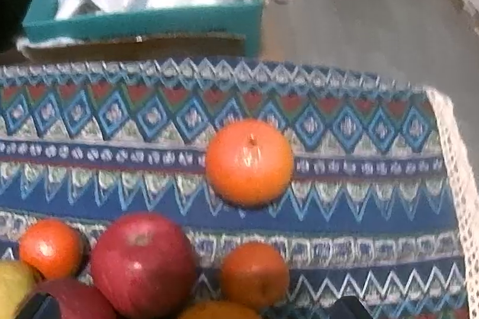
(1) What does the dark red apple at [144, 268] measure across? A rough figure will do. Don't use digits.
Solution: six centimetres
(2) How far off is the dark red apple at [144, 268] from the small orange at [256, 279]? A rough figure will do. Don't use digits.
Solution: seven centimetres
